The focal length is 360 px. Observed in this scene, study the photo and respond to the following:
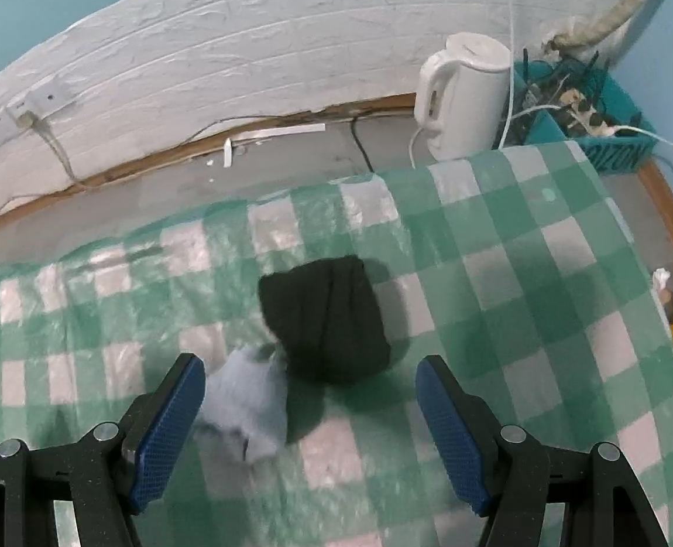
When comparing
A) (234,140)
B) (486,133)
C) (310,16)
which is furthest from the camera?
(234,140)

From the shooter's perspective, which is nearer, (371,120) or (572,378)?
(572,378)

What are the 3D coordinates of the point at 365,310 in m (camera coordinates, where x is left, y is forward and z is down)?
(-0.014, 0.169, 0.017)

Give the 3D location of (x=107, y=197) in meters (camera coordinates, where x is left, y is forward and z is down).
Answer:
(0.561, 0.749, -0.189)

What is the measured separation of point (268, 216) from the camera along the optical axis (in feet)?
0.71

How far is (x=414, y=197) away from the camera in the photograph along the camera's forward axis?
218mm

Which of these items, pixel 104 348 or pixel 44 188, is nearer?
pixel 104 348

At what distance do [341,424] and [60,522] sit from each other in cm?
21.8

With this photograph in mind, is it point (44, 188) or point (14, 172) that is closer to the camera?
point (14, 172)

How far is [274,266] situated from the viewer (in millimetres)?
213

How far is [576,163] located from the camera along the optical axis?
0.22 m

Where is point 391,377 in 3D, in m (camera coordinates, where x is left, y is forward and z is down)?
(-0.031, 0.194, 0.058)

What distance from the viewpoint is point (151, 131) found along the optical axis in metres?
0.69

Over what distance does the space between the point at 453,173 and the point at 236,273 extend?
0.15 m

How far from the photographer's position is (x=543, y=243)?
8.12 inches

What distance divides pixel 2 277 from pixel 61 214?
27.98 inches

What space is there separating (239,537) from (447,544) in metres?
0.12

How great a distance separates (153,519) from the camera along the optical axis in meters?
0.16

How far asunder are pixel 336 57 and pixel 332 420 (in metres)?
0.67

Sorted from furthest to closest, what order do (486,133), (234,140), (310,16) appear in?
(234,140)
(486,133)
(310,16)

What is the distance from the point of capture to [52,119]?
22.15 inches

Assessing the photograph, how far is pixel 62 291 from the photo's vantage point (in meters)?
0.21

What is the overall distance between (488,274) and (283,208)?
132 millimetres
